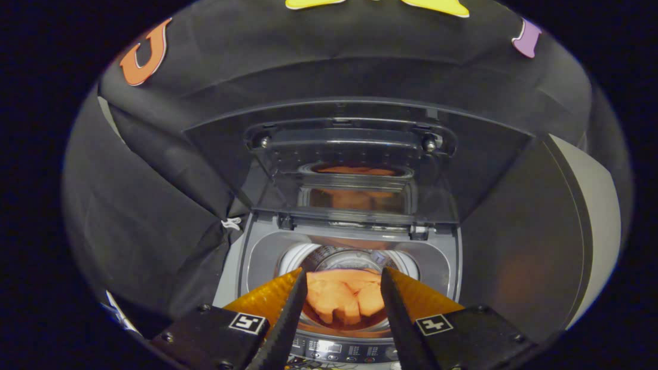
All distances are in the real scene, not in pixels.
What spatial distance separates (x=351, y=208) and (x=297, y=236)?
12.4 centimetres

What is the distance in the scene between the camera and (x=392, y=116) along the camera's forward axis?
137mm

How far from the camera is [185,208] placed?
2.452 ft

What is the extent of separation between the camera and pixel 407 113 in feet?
0.429

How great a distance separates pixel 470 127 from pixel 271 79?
0.447 m

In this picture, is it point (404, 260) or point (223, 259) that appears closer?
point (404, 260)

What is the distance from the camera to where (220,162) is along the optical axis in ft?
0.683

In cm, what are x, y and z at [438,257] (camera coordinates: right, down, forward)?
(17.5, 13.5, 25.3)

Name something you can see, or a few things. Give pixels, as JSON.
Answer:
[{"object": "pale ring", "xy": [344, 259]}]

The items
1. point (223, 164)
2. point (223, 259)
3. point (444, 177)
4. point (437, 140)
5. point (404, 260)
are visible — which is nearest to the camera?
point (437, 140)

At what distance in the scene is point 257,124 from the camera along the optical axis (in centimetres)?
16.1

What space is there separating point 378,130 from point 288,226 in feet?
0.758

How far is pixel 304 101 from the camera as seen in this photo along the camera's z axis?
139 millimetres

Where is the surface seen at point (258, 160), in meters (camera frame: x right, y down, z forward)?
(-0.077, -0.031, 0.198)

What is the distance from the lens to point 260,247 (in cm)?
29.4

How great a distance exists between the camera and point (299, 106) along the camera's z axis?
14.3 cm

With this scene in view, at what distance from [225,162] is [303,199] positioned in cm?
11.8

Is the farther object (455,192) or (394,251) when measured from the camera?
(394,251)
